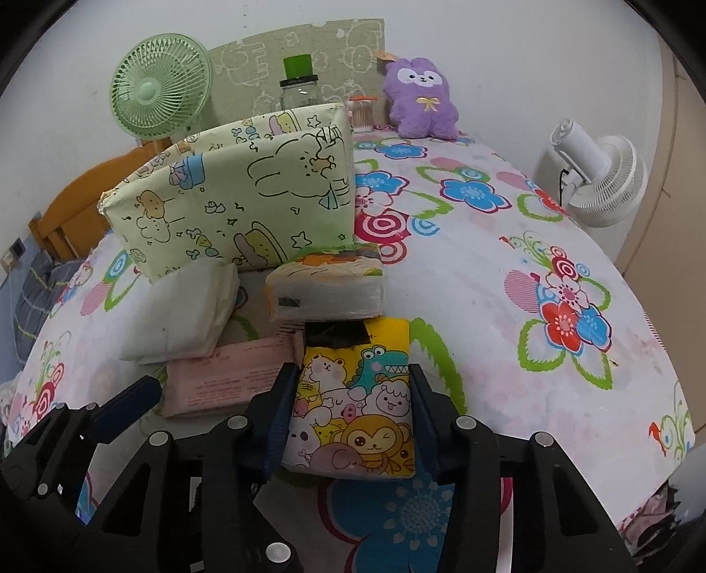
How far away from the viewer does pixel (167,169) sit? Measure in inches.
4.9

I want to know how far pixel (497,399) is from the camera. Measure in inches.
4.5

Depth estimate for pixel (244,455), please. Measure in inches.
2.6

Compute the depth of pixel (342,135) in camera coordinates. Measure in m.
0.131

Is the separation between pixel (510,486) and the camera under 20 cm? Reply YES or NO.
YES

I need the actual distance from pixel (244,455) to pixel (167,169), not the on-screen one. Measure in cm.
16.3

